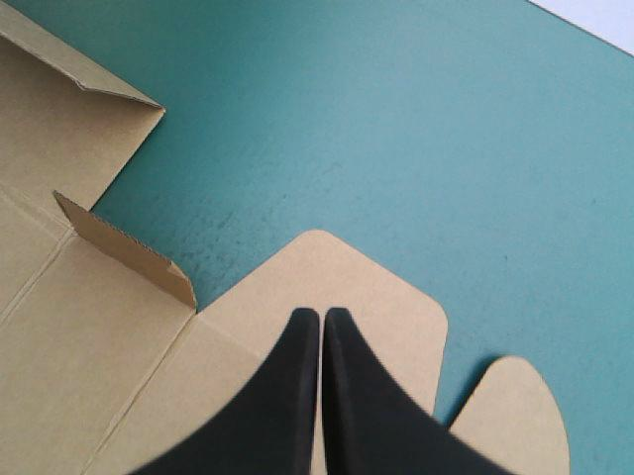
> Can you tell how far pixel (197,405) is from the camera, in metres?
0.321
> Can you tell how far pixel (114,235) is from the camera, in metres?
0.283
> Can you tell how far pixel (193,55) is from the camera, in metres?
0.366
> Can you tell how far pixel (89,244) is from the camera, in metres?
0.329
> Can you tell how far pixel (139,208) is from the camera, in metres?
0.339
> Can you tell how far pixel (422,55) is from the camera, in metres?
0.393
